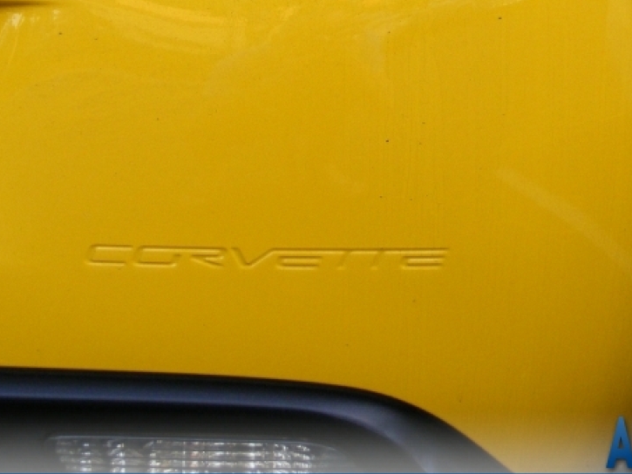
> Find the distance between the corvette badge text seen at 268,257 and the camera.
1.067 m
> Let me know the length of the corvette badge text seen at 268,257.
0.232 m
